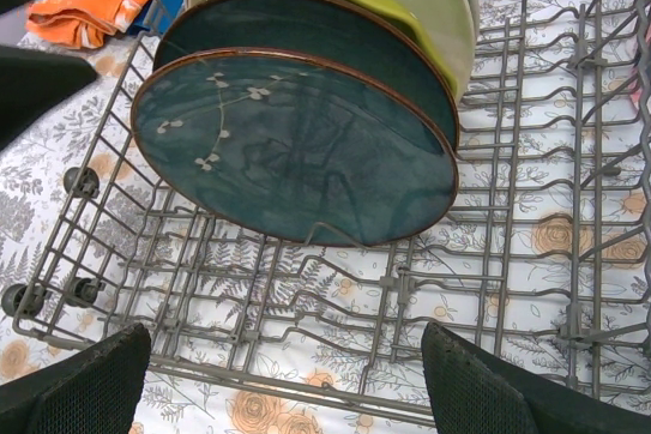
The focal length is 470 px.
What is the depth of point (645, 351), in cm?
29.2
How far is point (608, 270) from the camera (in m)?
0.318
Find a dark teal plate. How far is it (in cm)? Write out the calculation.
Location: (278, 18)
Endpoints: (180, 16), (448, 87)
Size in the image = √((448 - 180)² + (87 - 16)²) = 277 px
Actual size ≈ 15.8 cm
Depth = focal length × actual size / size in the image = 470 × 15.8 / 277 = 26.8 cm
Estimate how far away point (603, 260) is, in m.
0.319
